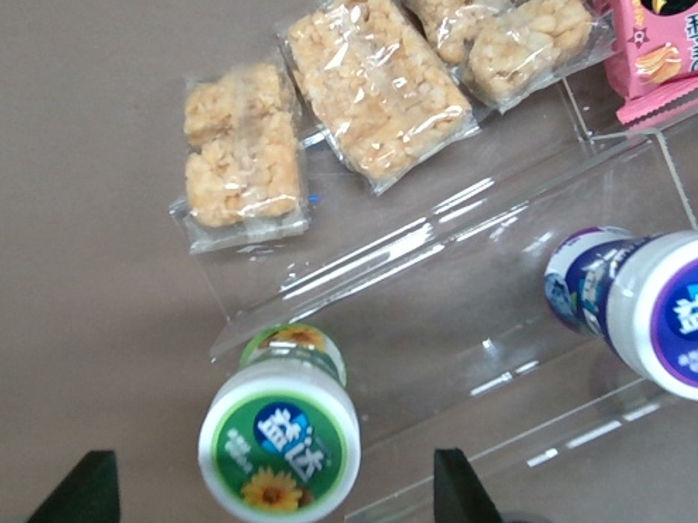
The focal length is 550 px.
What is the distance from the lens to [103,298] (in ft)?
1.127

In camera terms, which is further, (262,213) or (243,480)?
(262,213)

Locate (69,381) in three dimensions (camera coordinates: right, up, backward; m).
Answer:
(-0.186, -0.080, -0.347)

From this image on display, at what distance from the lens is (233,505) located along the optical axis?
0.179m

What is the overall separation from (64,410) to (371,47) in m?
0.301

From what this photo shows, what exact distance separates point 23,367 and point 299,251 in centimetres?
20.1

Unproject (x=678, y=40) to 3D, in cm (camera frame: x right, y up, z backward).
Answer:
(15.9, 10.7, -27.3)

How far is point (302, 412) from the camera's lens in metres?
0.176

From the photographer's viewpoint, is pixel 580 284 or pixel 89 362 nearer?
pixel 580 284

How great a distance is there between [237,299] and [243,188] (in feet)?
0.296

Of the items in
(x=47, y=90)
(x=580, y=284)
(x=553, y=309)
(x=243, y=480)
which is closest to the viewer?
(x=243, y=480)

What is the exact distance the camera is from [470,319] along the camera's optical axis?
0.350 metres

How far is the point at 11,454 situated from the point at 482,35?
1.292 feet

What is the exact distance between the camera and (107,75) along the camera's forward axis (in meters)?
0.331

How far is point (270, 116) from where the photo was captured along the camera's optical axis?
29.6 centimetres

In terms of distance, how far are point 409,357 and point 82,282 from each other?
218 mm

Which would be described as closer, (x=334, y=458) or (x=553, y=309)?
(x=334, y=458)

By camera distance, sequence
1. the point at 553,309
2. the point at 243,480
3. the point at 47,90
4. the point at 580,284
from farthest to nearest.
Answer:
1. the point at 47,90
2. the point at 553,309
3. the point at 580,284
4. the point at 243,480

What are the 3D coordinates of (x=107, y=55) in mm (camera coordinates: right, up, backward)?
(-150, 129, -330)

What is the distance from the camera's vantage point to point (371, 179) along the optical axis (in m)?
0.295

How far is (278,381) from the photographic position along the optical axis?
176mm

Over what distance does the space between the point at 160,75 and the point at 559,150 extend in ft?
0.818

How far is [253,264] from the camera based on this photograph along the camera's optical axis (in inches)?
13.45
